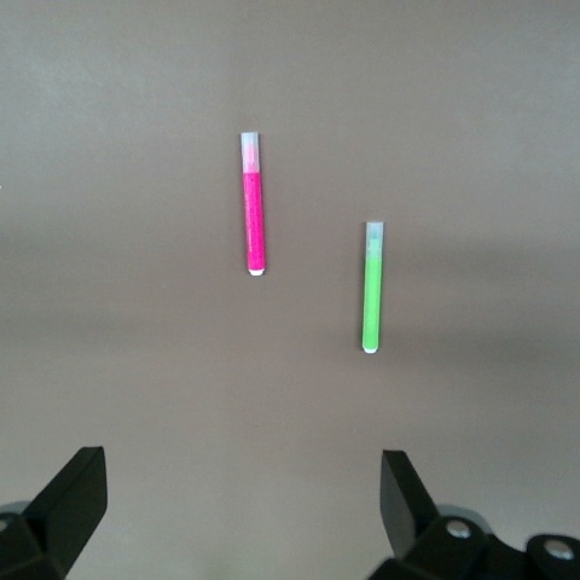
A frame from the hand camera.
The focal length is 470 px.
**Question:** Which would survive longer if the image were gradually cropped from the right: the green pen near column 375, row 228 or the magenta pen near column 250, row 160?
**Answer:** the magenta pen

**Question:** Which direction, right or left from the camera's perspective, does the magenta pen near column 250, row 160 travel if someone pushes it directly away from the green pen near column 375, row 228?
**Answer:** left

